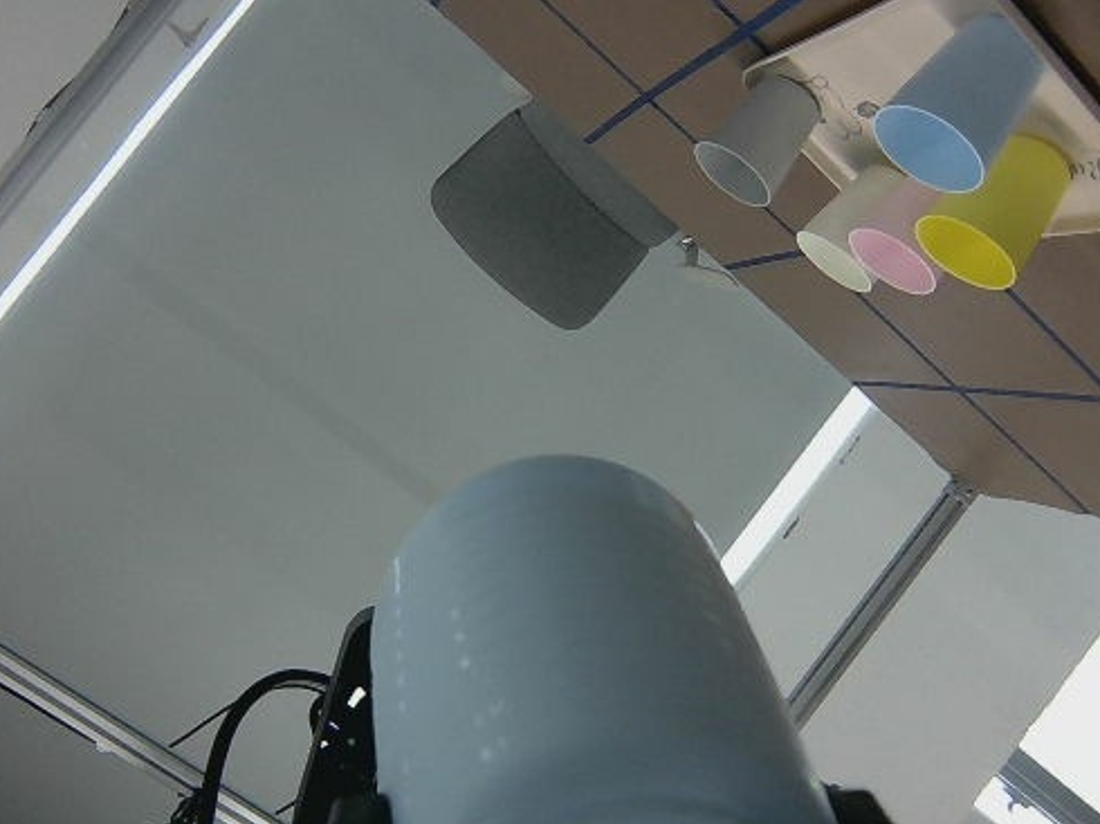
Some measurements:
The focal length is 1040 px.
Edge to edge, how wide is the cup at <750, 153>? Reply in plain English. 6 cm, roughly.
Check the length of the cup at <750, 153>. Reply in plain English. Roughly 10 cm.
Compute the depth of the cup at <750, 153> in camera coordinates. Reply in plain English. I'd estimate 82 cm.
